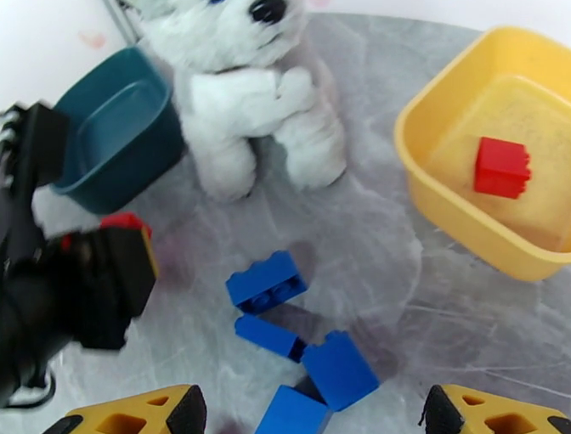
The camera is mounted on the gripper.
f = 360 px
Which object, the point at column 141, row 69 or the point at column 277, row 113, has more distance to the camera?
A. the point at column 277, row 113 B. the point at column 141, row 69
Answer: B
Which object, the point at column 122, row 201 or the point at column 421, row 324, has more distance to the camera?
A. the point at column 421, row 324 B. the point at column 122, row 201
Answer: B
Which object, the point at column 84, row 161 or the point at column 471, row 249, has more distance to the camera?
A. the point at column 471, row 249 B. the point at column 84, row 161
Answer: B
For this image, is the point at column 225, row 155 less than 10 centimeters away from the camera?
A. No B. Yes
Answer: A
How far are the point at column 84, row 161 and the point at column 122, row 201 from each other?
A. 26.6 centimeters B. 19.0 centimeters C. 37.3 centimeters D. 13.6 centimeters
Answer: D
